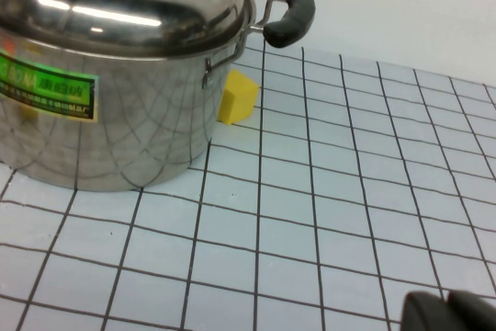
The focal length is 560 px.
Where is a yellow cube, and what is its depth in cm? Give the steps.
Position in the image: (241, 92)
Edge pixels: (233, 122), (245, 75)
Apparent span = √((245 - 233)² + (122 - 75)²) = 49 px
Actual span ≈ 5.0 cm
Depth = focal length × actual span / apparent span = 560 × 5.0 / 49 = 57.1 cm
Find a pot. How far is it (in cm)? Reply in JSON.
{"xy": [96, 58], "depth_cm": 36.5}
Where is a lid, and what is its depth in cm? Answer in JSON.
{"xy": [135, 3], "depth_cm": 36.7}
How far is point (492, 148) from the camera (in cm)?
66.8
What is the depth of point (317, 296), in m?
0.43
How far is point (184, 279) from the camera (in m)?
0.42
